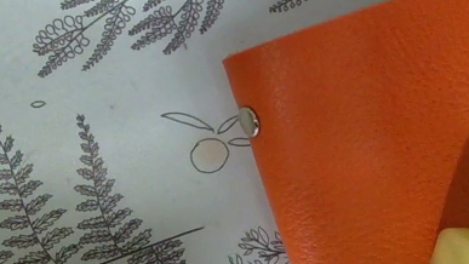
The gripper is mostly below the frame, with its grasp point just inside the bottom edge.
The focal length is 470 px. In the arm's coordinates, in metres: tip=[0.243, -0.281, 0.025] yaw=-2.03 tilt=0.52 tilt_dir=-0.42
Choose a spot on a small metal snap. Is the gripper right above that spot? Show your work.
Small metal snap: pixel (249, 119)
Going straight down, the gripper lands at: (199, 240)
Offset right in the image ≈ 0.010 m
Offset up in the image ≈ 0.026 m
Image right, in the arm's axes = (cos(yaw), sin(yaw)) = (cos(-2.03), sin(-2.03)) = (-0.443, -0.896)
Image up, in the arm's axes = (-sin(yaw), cos(yaw)) = (0.896, -0.443)
Move = offset right · image right + offset up · image up = 0.010 · (-0.443, -0.896) + 0.026 · (0.896, -0.443) = (0.019, -0.020) m
New position = tip + move = (0.243, -0.281) + (0.019, -0.020) = (0.262, -0.301) m
Length of the move = √(0.019² + (-0.020)²) = 0.028 m
Lined up (within 0.02 m)? 0.028 ≥ 0.02, so no
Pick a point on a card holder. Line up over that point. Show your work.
Card holder: pixel (416, 113)
Going straight down, the gripper lands at: (199, 240)
Offset right in the image ≈ 0.042 m
Offset up in the image ≈ 0.028 m
Image right, in the arm's axes = (cos(yaw), sin(yaw)) = (cos(-2.03), sin(-2.03)) = (-0.443, -0.896)
Image up, in the arm's axes = (-sin(yaw), cos(yaw)) = (0.896, -0.443)
Move = offset right · image right + offset up · image up = 0.042 · (-0.443, -0.896) + 0.028 · (0.896, -0.443) = (0.006, -0.050) m
New position = tip + move = (0.243, -0.281) + (0.006, -0.050) = (0.249, -0.331) m
Length of the move = √(0.006² + (-0.050)²) = 0.050 m
Lined up to begin with (within 0.02 m)? 0.050 ≥ 0.02, so no
